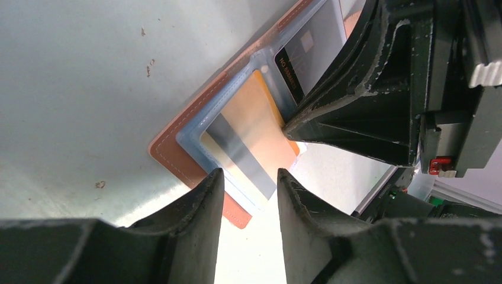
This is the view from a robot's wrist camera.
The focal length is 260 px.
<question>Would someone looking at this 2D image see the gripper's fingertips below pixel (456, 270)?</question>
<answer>no</answer>
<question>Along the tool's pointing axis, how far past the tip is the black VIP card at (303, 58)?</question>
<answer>~6.1 centimetres</answer>
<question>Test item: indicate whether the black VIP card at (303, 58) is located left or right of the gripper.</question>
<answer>right</answer>
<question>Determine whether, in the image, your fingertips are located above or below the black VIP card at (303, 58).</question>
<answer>below</answer>
